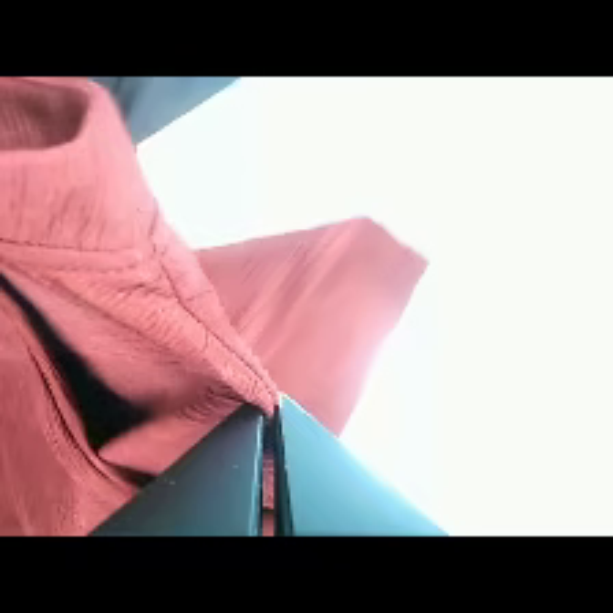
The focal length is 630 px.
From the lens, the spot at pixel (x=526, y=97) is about 54.2 cm away.
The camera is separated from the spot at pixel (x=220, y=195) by 48.0 cm.
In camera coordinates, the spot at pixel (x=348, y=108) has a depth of 51.4 cm.
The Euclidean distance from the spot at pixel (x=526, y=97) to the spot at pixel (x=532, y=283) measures 16.6 cm.
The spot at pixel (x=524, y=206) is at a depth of 52.3 cm.
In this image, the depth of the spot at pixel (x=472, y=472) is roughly 47.4 cm.
